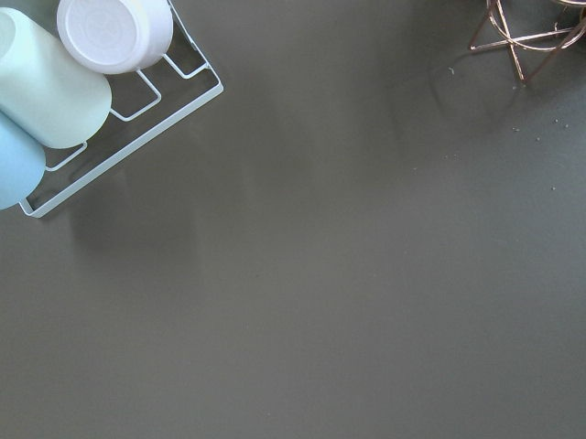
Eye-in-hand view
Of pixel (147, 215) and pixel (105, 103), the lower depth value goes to pixel (105, 103).
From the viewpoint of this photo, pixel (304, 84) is 42.3 cm away.
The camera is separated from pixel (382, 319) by 38.2 cm.
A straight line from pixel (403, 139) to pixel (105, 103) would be 26.3 cm long.
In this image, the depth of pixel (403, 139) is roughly 40.7 cm.
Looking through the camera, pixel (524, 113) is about 40.4 cm away.
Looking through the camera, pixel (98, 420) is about 38.5 cm away.
